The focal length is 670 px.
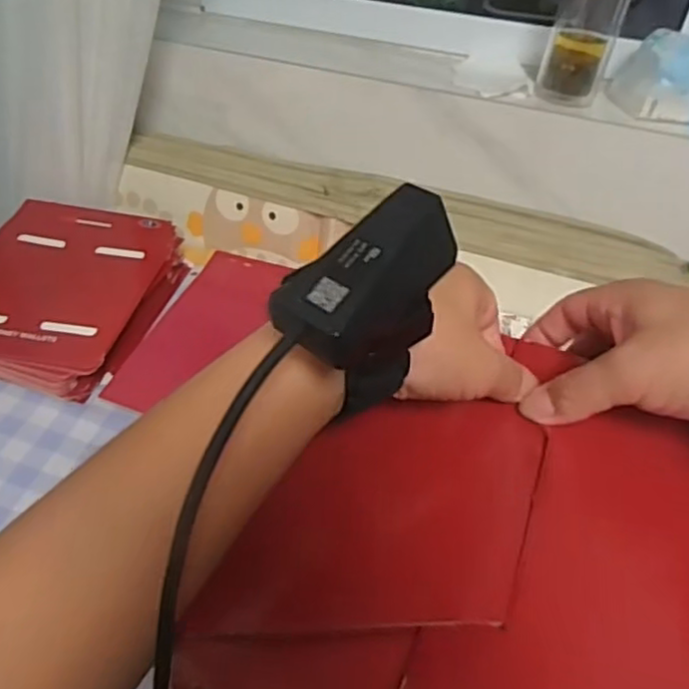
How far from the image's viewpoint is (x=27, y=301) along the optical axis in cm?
66.5

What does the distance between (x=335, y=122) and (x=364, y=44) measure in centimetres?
16.0

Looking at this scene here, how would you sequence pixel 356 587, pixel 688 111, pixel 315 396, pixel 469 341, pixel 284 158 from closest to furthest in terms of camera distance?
pixel 315 396, pixel 469 341, pixel 356 587, pixel 688 111, pixel 284 158

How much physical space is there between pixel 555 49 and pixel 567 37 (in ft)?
0.054

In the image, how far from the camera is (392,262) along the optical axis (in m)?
0.233

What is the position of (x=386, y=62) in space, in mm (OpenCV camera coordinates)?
(51, -346, 800)

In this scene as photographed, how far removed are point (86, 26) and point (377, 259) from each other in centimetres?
60.8

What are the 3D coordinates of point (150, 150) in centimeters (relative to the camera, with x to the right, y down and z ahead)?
(-24.1, -24.1, 78.8)

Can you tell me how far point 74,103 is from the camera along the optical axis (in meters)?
0.716

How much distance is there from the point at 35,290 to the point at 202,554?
0.533 meters

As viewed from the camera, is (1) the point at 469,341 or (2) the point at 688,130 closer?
(1) the point at 469,341

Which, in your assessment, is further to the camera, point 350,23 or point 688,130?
point 350,23

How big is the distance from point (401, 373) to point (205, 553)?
10.0 centimetres

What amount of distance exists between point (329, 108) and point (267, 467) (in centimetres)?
60.5

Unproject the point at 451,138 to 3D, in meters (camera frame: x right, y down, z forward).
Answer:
(0.119, -0.236, 0.761)

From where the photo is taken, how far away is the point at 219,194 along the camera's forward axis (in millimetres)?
795

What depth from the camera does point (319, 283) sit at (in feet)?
0.750

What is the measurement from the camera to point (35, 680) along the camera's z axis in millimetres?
202

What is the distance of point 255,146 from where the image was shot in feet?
2.723

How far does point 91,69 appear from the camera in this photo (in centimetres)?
69.4

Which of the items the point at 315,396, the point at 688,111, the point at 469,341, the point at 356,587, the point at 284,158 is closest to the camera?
the point at 315,396

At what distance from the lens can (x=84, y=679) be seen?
216 millimetres

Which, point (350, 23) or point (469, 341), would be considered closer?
point (469, 341)
